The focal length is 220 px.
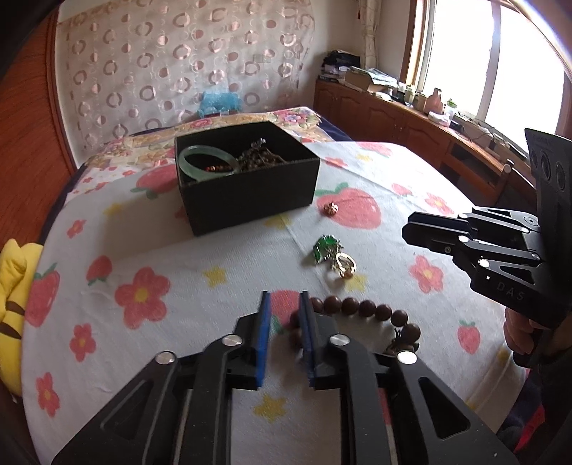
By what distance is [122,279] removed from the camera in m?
0.15

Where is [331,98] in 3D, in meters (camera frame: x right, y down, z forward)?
(0.425, -1.364, 1.710)

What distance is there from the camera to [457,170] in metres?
0.93

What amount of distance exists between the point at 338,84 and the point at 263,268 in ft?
6.77

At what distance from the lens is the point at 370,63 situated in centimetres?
141.4

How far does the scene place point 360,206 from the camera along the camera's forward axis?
24.1 cm

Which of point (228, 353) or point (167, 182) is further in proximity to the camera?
point (167, 182)

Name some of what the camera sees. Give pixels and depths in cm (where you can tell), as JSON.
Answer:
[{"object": "patterned curtain", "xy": [179, 61]}, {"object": "brown bead bracelet", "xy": [361, 309]}, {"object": "pale green bangle", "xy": [206, 161]}, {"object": "wooden sideboard", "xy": [411, 118], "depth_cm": 108.3}, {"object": "black box", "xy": [250, 195], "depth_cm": 18.6}, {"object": "yellow plush toy", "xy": [13, 283]}]

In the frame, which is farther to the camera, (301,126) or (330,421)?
(301,126)

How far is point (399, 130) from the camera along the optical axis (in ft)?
3.98

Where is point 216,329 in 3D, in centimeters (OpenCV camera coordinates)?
(-4.8, 5.9, 13.8)

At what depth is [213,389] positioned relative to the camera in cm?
5.2

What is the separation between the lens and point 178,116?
1558 millimetres

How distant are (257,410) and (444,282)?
7.91 inches

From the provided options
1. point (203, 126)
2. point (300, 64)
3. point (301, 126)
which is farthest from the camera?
point (300, 64)

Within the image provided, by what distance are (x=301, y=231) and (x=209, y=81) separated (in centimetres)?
200.9

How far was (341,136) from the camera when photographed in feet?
3.63

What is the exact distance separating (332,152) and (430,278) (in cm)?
24.9
